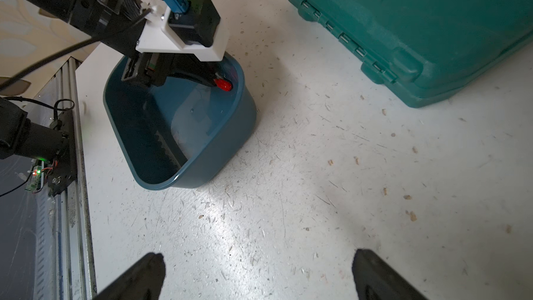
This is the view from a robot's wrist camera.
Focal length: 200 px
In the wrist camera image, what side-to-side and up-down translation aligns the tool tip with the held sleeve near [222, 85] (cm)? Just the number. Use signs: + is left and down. (4.3, -4.5)
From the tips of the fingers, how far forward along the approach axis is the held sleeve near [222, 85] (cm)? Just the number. 20.7
